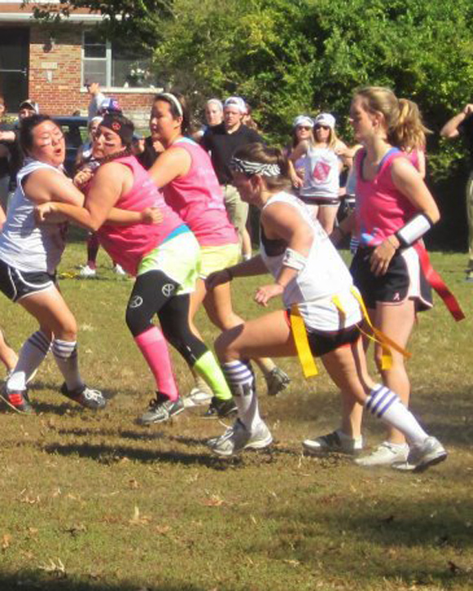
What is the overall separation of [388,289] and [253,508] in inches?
75.8

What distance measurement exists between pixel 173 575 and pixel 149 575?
10cm

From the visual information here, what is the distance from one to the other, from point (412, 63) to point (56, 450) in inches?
868

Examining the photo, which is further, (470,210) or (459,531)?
(470,210)

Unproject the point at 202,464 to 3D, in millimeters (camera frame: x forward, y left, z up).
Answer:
(12492, 186, -930)

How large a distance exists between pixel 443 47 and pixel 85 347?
16478mm

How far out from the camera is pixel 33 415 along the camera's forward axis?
14.9 metres

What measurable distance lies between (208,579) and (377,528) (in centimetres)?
142

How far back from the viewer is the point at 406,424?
11774mm

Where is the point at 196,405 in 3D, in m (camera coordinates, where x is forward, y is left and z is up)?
(15.44, 0.27, -0.75)

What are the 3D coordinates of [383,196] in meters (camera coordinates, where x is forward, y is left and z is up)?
(12.26, -0.80, 0.54)

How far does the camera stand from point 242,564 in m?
9.36

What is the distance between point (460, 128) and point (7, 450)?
1378 cm

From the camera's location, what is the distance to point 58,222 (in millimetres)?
14154

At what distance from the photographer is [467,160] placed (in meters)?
34.8

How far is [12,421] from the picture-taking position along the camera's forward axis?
1462 cm

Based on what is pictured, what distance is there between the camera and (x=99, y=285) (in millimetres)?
25184

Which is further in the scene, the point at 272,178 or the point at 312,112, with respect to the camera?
the point at 312,112

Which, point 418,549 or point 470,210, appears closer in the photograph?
point 418,549

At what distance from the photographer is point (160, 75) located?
4175 centimetres

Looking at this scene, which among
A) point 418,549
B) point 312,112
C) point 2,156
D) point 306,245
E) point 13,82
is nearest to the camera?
point 418,549

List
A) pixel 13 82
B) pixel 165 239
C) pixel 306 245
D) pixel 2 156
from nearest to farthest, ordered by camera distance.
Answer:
pixel 306 245 → pixel 165 239 → pixel 2 156 → pixel 13 82

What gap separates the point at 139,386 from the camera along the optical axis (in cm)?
1684
